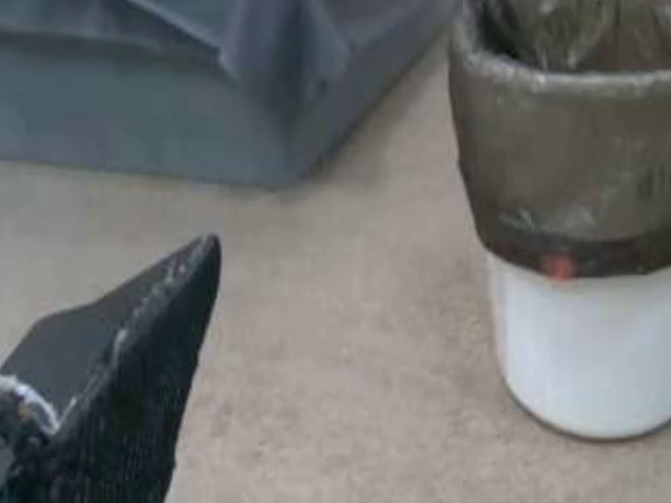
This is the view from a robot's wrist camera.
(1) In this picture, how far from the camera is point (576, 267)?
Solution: Looks like 48.8 cm.
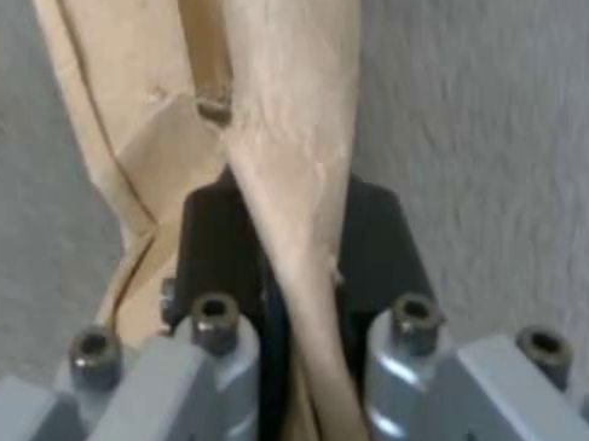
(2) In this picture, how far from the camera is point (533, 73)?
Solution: Looks like 16.2 cm.
